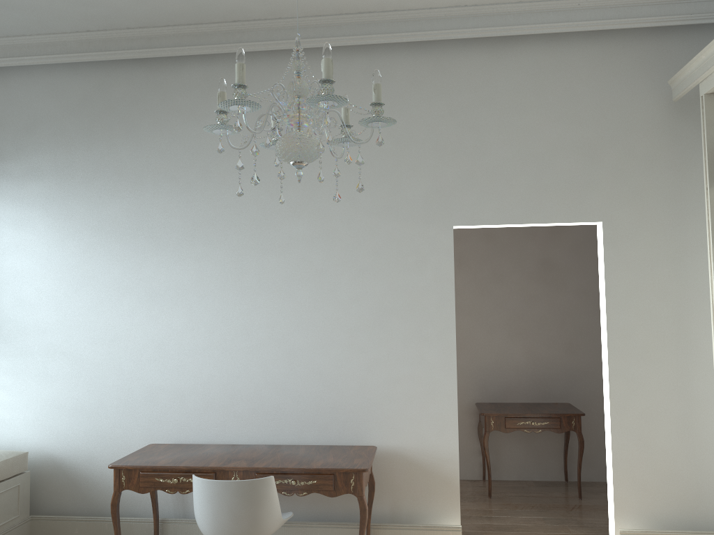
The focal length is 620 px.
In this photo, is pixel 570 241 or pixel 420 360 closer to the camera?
pixel 420 360

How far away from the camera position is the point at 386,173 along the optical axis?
3.94 m

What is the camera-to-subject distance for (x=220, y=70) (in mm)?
4107

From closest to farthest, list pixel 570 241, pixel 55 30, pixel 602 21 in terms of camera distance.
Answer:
pixel 602 21 → pixel 55 30 → pixel 570 241

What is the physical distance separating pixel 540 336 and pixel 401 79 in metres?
2.62

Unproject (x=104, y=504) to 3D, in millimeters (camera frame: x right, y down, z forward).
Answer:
(-1639, 1540, 4010)

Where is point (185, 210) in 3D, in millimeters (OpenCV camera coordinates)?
(-1127, -374, 4072)

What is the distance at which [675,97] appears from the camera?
3.65 m

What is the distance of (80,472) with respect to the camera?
13.3 feet

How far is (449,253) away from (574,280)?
198 cm

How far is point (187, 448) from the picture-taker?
3757mm

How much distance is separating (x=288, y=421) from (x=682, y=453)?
237 cm

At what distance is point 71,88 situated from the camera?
4218 millimetres

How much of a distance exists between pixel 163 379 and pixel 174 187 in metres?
1.26

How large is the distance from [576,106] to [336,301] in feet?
6.33

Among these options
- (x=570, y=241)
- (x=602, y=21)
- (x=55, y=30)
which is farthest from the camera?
(x=570, y=241)

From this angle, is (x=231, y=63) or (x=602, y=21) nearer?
(x=602, y=21)

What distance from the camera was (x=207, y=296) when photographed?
402 centimetres

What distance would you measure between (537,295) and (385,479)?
2.34 m

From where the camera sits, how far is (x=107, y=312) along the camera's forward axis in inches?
161

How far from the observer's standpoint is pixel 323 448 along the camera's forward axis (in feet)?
12.1

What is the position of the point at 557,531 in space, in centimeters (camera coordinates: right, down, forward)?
(133, 175, 410)

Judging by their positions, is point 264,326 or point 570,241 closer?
point 264,326
